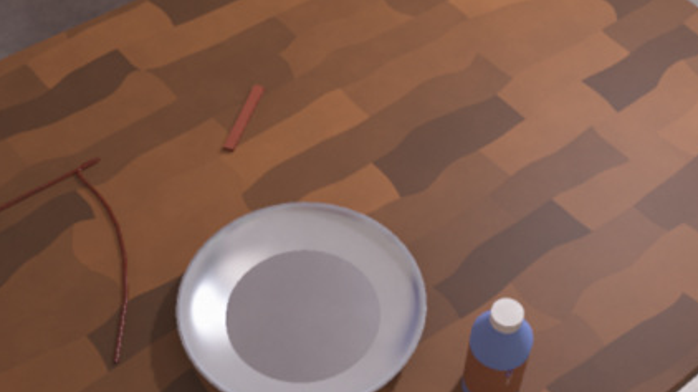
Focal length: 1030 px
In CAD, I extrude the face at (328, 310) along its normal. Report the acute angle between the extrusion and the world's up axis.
0°
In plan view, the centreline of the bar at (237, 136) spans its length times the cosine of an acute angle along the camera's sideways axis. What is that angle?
73°
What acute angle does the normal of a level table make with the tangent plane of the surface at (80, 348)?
90°
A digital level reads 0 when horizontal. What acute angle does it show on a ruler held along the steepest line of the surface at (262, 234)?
27°
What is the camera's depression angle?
51°
